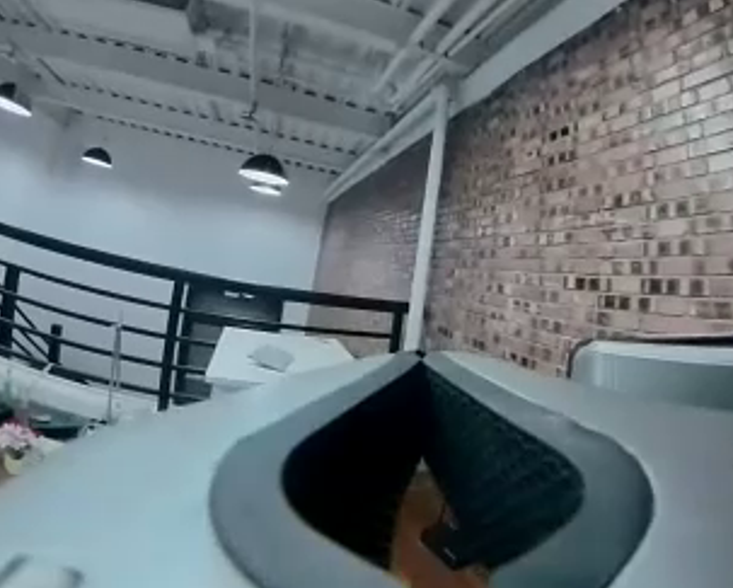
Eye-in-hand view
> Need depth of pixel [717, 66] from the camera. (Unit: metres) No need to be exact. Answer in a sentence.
From the lens, pixel [717, 66] is about 0.66 m away.
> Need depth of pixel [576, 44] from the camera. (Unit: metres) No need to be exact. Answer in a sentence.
From the lens, pixel [576, 44] is about 1.23 m away.
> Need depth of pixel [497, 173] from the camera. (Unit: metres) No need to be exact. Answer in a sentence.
From the lens, pixel [497, 173] is about 1.86 m away.
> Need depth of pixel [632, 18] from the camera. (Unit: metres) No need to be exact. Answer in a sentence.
From the lens, pixel [632, 18] is about 0.92 m away.
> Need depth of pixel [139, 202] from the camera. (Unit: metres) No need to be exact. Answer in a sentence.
From the lens, pixel [139, 202] is about 5.64 m away.
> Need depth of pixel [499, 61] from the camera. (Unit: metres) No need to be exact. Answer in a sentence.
From the lens, pixel [499, 61] is about 1.86 m away.
